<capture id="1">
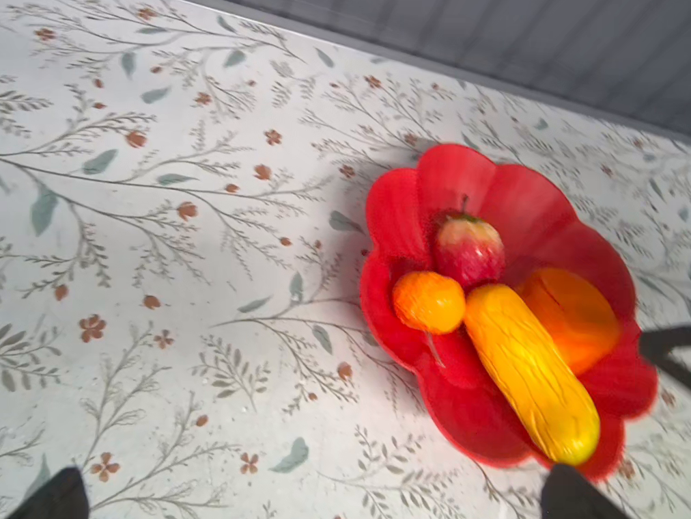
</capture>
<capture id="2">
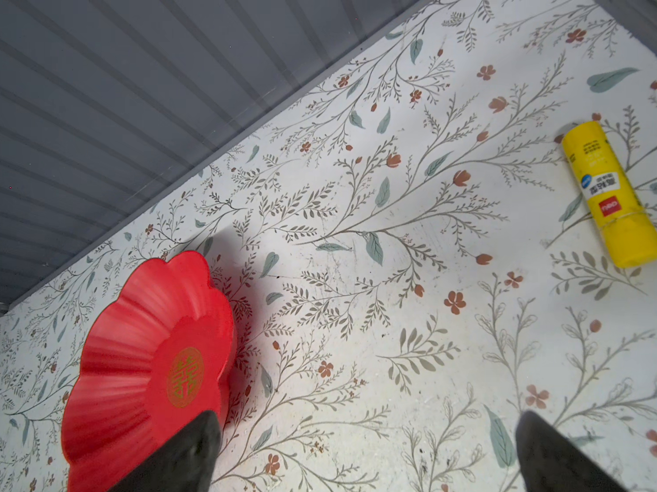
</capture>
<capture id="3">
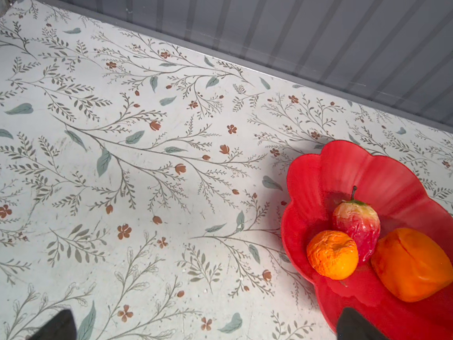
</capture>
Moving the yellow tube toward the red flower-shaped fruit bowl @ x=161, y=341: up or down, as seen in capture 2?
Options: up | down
down
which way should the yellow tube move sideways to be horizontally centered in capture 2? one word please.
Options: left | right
left
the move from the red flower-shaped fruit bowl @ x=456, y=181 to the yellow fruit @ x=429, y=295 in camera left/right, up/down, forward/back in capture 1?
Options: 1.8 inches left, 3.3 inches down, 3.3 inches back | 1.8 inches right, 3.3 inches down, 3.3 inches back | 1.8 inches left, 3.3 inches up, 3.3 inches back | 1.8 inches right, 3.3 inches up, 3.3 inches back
1.8 inches left, 3.3 inches down, 3.3 inches back
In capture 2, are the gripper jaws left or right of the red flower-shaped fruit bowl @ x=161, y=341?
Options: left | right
right
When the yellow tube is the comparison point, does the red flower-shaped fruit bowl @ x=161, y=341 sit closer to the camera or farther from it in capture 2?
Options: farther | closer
farther
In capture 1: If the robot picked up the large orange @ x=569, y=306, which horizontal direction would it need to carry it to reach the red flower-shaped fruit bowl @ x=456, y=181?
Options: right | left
left
